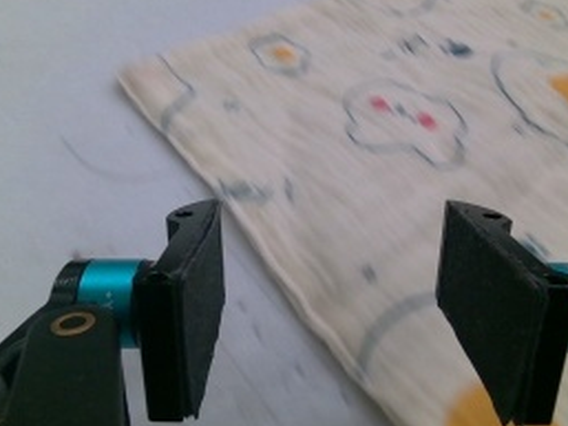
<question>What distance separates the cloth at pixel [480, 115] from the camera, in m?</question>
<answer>It's roughly 0.214 m from the lens.</answer>
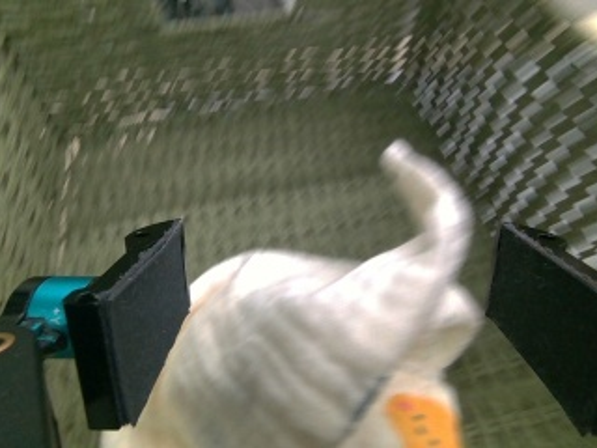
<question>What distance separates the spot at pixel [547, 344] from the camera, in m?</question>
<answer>It's roughly 0.079 m from the lens.</answer>
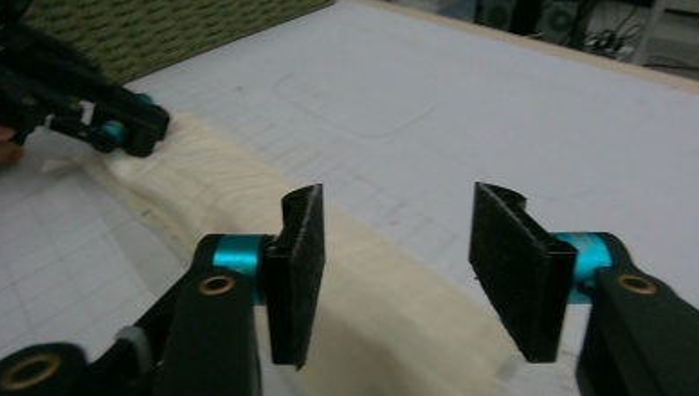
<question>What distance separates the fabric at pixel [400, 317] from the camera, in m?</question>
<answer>It's roughly 0.186 m from the lens.</answer>
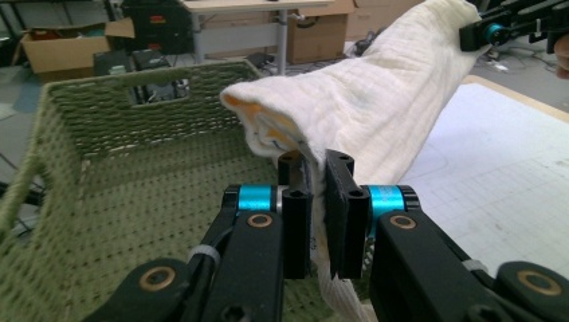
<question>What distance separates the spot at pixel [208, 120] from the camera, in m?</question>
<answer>It's roughly 0.467 m from the lens.</answer>
